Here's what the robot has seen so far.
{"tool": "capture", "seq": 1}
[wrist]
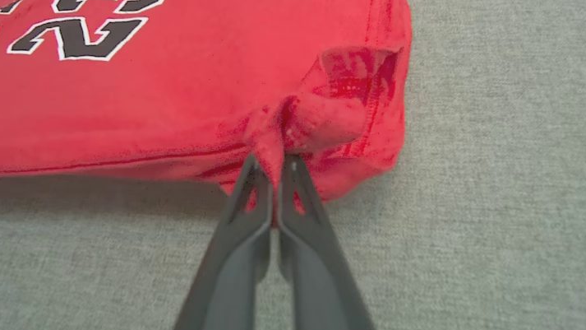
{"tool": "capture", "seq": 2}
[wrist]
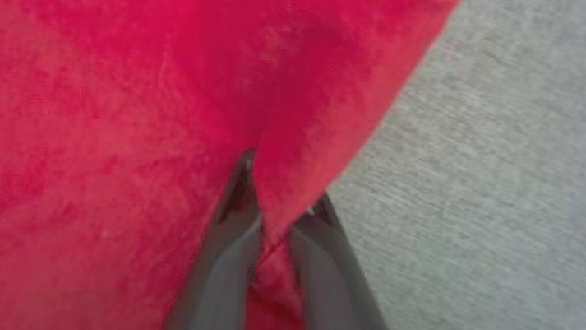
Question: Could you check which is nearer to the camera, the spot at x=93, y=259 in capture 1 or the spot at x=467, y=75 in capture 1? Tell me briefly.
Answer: The spot at x=93, y=259 in capture 1 is nearer the lens.

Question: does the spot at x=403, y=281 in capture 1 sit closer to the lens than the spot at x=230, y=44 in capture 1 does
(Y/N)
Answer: Y

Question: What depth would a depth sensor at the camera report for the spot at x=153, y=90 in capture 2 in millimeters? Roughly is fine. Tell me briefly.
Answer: Approximately 105mm.

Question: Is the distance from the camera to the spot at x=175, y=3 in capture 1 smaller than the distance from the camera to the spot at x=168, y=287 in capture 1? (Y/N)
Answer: N

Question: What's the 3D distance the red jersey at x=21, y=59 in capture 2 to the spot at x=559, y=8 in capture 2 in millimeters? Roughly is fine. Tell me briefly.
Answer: That's roughly 153mm.

